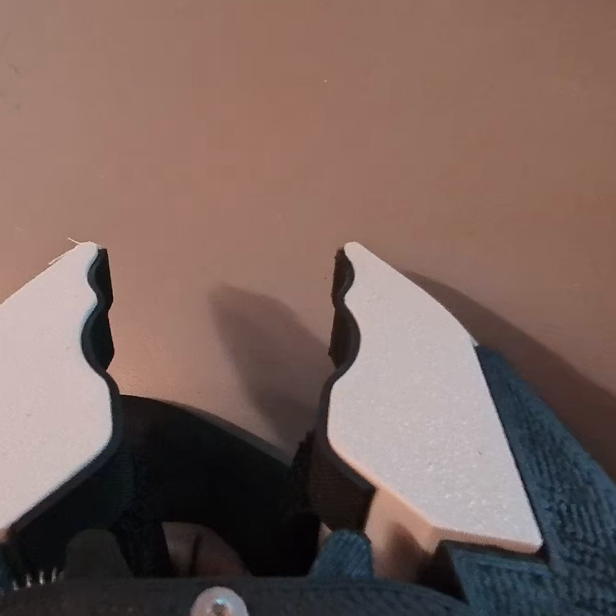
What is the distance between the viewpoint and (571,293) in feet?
0.544

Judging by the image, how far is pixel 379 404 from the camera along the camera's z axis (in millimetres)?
82

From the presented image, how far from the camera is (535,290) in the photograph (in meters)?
0.166

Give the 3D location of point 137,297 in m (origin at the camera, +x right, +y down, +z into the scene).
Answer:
(-0.064, -0.004, 0.171)

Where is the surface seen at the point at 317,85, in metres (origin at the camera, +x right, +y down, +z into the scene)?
(0.002, -0.090, 0.196)

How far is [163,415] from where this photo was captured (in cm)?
14.7

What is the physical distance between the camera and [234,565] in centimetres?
12.8

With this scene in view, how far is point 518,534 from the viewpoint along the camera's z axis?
68 millimetres

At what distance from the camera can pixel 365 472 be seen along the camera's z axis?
0.235 feet

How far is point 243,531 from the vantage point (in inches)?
5.33

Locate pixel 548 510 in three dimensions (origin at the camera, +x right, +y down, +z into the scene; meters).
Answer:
(0.030, 0.026, 0.071)

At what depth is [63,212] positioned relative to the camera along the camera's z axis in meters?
0.183
